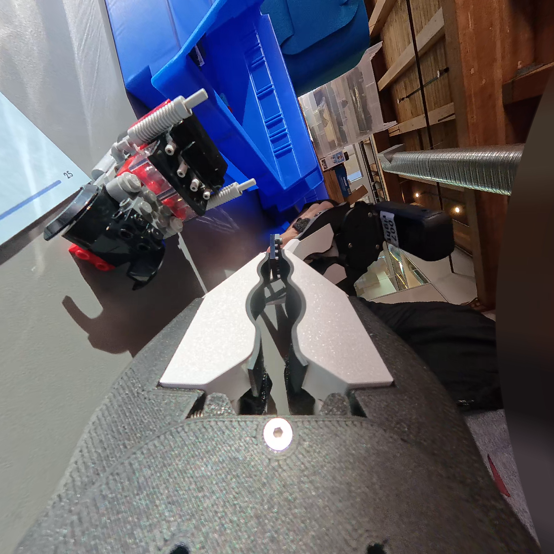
Prompt: the spot at pixel column 222, row 355 or the spot at pixel column 360, row 244 nearer to camera
Answer in a sentence.
Response: The spot at pixel column 222, row 355 is in front.

Prompt: The spot at pixel column 385, row 237 is how far from the camera? Report lengths in meters. Tell me briefly.
Response: About 0.273 m from the camera.

Prompt: Looking at this photo, what's the depth of the spot at pixel column 215, row 354? Report lengths in meters. Tell me briefly.
Response: Depth: 0.072 m.

Prompt: Distance of the spot at pixel column 376, row 220 from the lens? Report lengths in meters. Tell me briefly.
Response: About 0.267 m from the camera.

